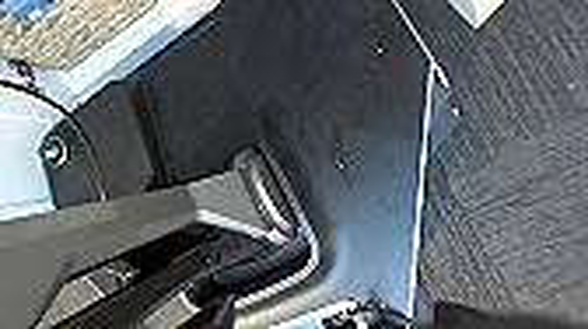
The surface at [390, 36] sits 39.2cm from the camera.
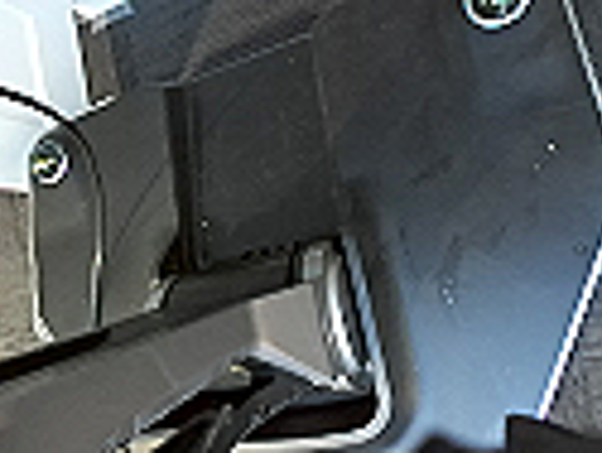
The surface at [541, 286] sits 35.9cm from the camera.
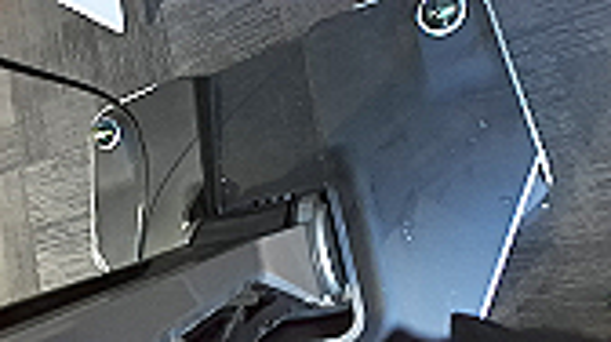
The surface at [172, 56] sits 81.3cm from the camera.
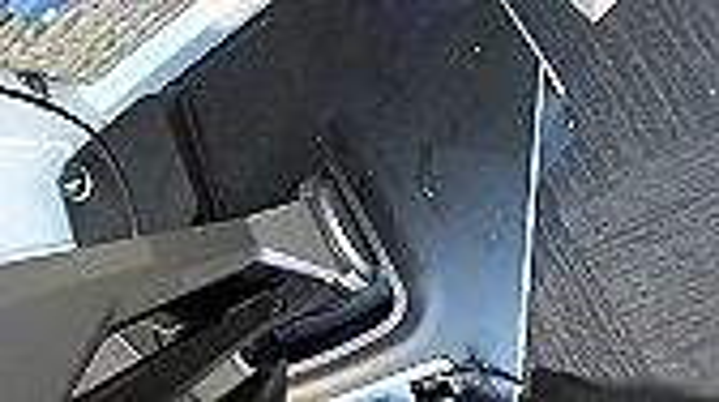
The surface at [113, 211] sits 54.5cm from the camera.
